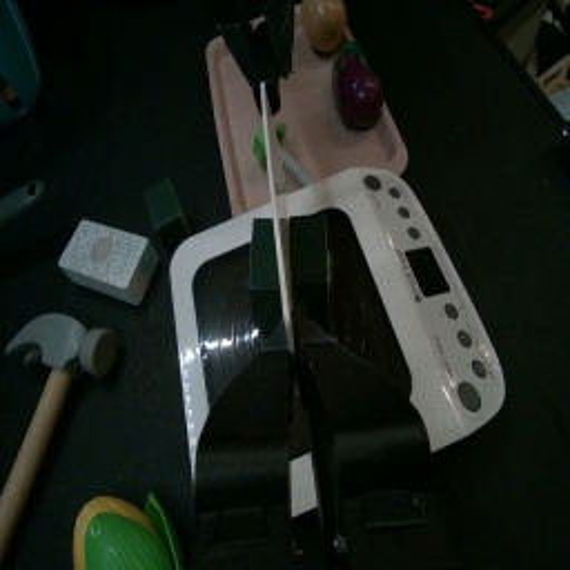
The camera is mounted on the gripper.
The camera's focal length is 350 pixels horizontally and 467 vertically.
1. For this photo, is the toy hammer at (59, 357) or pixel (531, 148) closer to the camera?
Pretty sure it's the toy hammer at (59, 357).
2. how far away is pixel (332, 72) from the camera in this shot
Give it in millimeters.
Approximately 344 millimeters.
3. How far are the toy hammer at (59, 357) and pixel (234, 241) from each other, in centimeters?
Looks like 14.0 centimeters.
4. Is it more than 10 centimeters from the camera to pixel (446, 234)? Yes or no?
Yes
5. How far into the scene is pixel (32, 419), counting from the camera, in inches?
Close to 10.2 inches.
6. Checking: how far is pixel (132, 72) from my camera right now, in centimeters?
Close to 44.0 centimeters.
